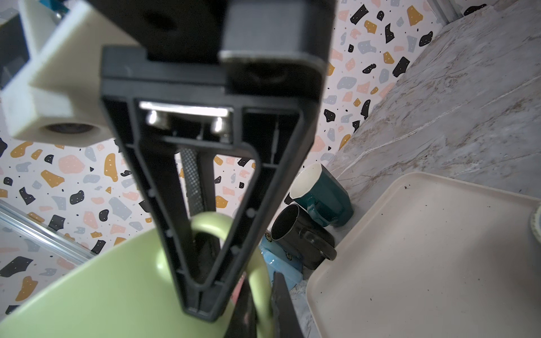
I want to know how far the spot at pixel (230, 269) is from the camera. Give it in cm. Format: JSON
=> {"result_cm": 6.9}
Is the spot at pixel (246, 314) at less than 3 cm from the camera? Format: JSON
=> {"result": false}
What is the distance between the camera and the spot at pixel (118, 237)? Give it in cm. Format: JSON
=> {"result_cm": 59.2}
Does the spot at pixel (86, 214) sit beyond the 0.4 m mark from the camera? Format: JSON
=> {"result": true}
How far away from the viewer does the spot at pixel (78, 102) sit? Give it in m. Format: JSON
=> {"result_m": 0.088}
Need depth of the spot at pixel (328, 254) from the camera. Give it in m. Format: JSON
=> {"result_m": 0.301}
